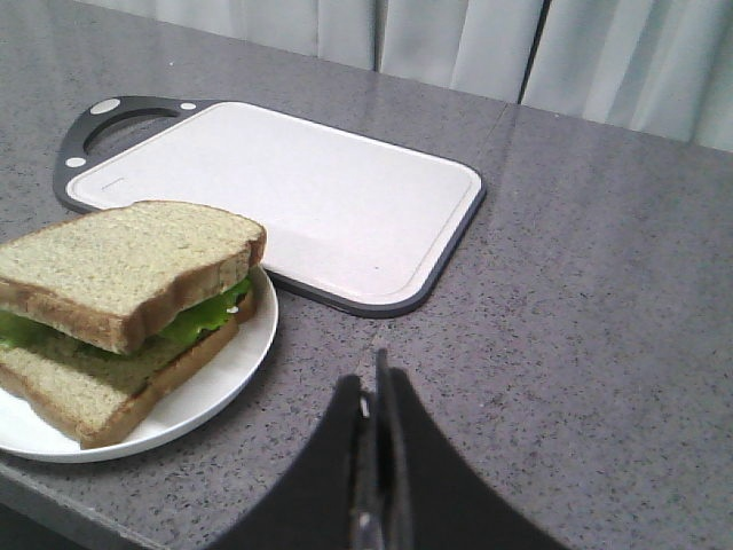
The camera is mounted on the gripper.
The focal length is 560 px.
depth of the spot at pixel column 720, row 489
Roughly 11.7 inches

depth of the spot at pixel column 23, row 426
Roughly 11.1 inches

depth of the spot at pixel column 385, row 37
Roughly 29.1 inches

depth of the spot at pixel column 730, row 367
Roughly 14.6 inches

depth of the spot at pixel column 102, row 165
Roughly 19.0 inches

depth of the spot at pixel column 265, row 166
Roughly 20.1 inches

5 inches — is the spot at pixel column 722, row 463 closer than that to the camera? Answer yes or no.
No

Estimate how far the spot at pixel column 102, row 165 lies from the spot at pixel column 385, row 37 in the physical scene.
Roughly 16.4 inches

